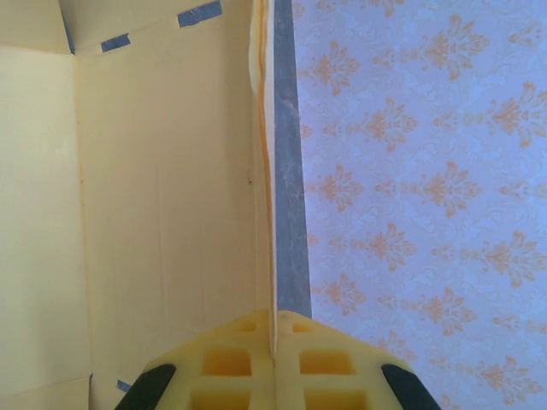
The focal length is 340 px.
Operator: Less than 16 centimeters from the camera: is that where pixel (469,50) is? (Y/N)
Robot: N
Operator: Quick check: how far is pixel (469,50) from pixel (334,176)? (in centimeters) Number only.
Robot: 18.9
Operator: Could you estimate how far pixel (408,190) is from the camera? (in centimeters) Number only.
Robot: 37.8
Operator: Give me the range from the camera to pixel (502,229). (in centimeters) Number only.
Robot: 34.0
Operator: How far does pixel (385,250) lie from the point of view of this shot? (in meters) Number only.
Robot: 0.406
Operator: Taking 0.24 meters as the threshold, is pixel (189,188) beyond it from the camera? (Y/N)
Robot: N
